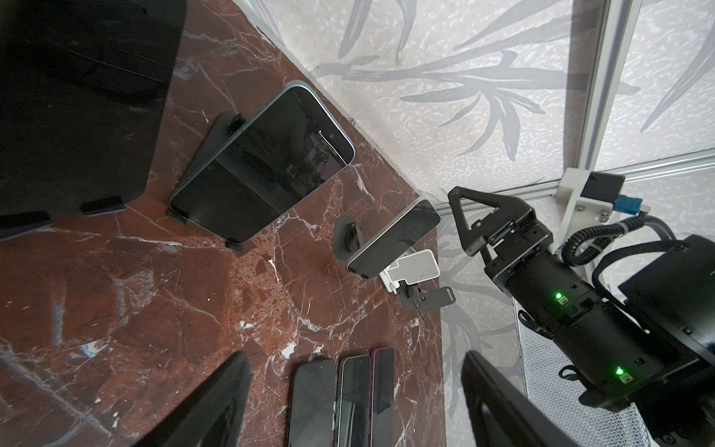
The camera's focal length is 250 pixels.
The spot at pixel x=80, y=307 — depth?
approximately 170 mm
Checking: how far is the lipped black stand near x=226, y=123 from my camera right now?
approximately 266 mm
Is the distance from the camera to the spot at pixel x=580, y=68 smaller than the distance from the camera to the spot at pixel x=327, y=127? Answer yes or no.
no
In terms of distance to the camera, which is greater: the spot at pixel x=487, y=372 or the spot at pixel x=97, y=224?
the spot at pixel x=97, y=224
